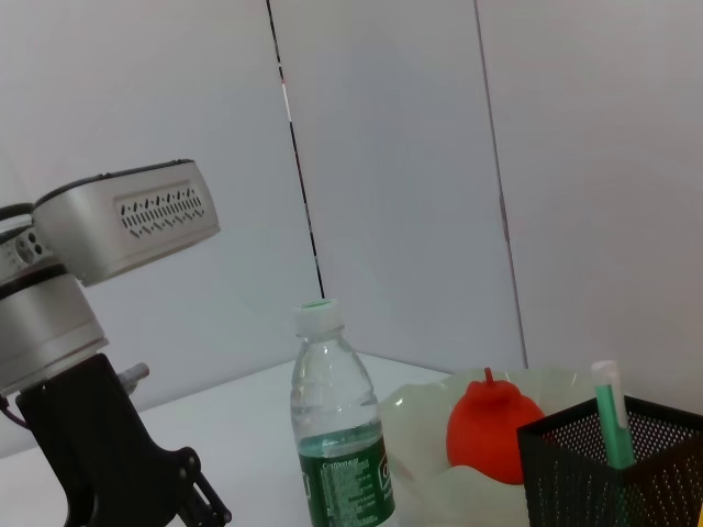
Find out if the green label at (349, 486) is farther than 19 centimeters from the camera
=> Yes
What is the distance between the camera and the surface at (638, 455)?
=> The camera is 37 centimeters from the surface at (638, 455).
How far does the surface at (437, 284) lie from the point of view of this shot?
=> 79 centimeters or so.
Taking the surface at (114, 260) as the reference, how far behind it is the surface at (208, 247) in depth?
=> Just about 62 centimeters.
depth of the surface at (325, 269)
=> It's roughly 101 centimeters from the lens.
